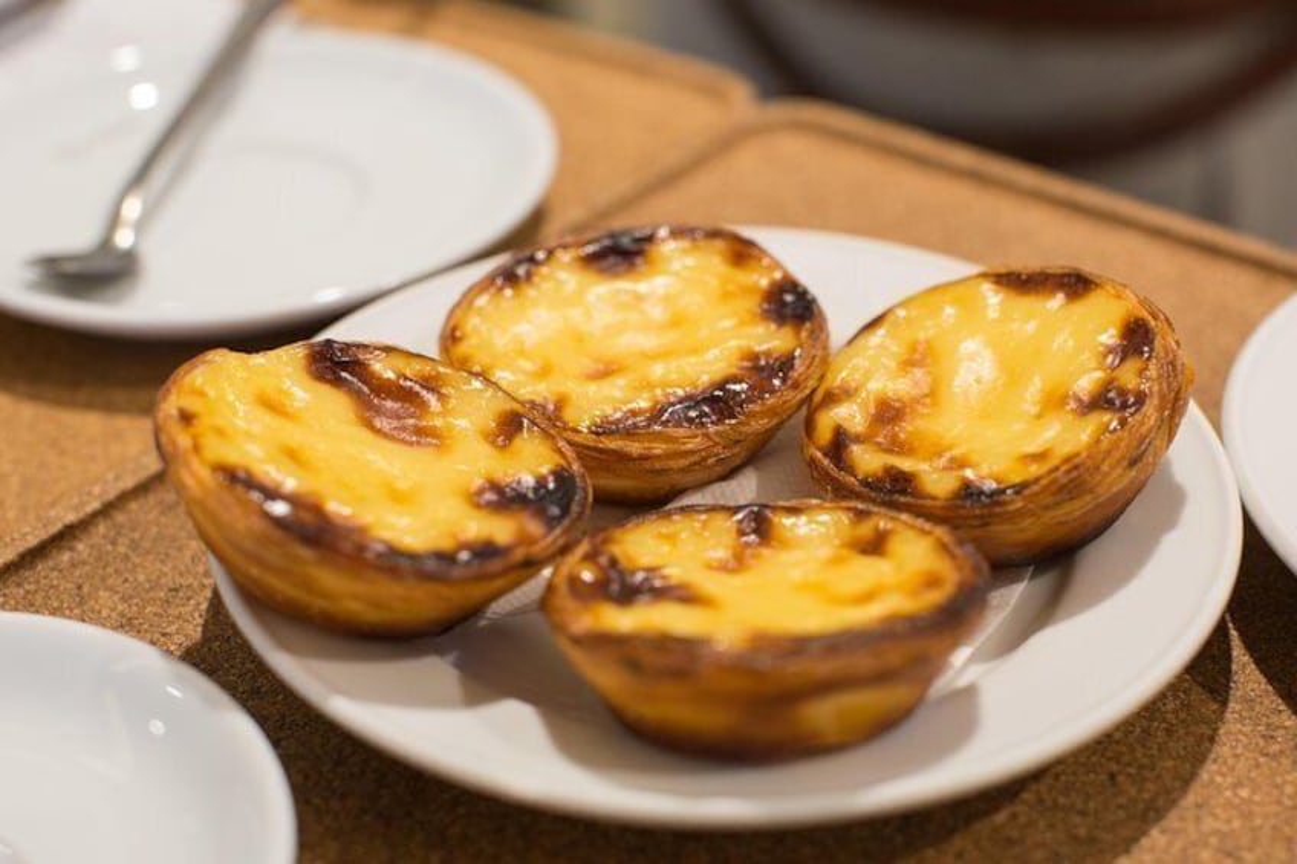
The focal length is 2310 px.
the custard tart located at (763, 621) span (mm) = 73
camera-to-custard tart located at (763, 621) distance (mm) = 390
